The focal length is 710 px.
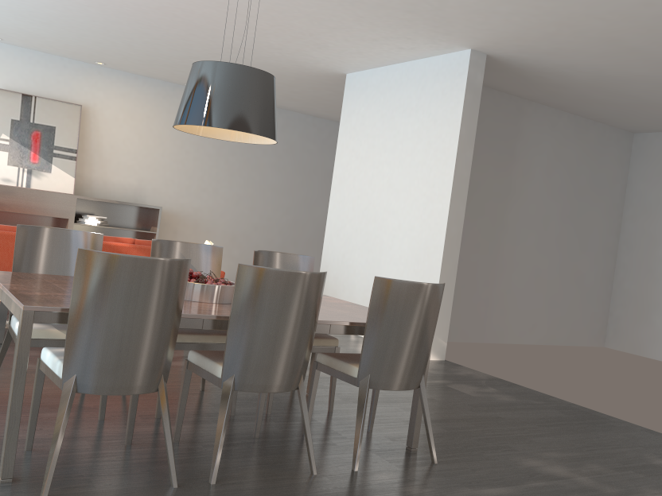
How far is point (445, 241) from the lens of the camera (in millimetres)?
7062

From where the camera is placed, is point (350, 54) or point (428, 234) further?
point (350, 54)

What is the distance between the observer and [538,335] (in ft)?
31.1

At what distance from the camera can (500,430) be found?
468cm

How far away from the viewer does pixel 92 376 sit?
9.34ft

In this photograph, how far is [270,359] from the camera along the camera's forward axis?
323 centimetres

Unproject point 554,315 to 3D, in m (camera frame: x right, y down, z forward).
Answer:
(3.05, 0.92, 9.62)

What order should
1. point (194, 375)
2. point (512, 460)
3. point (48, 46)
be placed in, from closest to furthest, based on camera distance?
point (512, 460) < point (194, 375) < point (48, 46)

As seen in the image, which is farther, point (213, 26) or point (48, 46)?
point (48, 46)

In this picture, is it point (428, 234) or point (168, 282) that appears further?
point (428, 234)

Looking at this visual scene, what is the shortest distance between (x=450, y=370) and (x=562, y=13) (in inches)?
130

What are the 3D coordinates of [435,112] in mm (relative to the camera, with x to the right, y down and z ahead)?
(1097, -1423, 7366)

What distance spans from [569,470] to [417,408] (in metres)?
0.94

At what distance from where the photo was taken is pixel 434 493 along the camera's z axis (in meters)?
3.35

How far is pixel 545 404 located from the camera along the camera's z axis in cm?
568

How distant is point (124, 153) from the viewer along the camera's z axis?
36.0 ft

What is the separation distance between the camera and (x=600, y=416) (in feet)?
18.1

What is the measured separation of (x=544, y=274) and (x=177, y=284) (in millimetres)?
7381

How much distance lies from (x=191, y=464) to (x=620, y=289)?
8385mm

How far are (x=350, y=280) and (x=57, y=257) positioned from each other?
463 centimetres

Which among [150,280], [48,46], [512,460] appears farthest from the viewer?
[48,46]

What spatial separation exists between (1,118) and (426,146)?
6.10m

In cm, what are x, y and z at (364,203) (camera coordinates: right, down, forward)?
(40, -52, 828)
